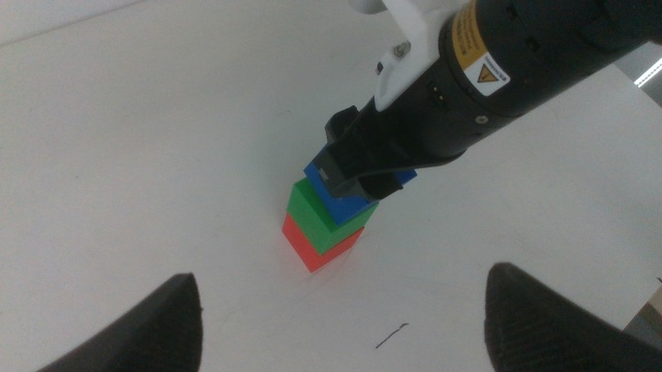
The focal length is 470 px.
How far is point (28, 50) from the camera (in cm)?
52.5
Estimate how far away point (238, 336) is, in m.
0.41
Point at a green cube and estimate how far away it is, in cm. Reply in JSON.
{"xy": [325, 234], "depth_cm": 35.8}
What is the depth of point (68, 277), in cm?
41.2
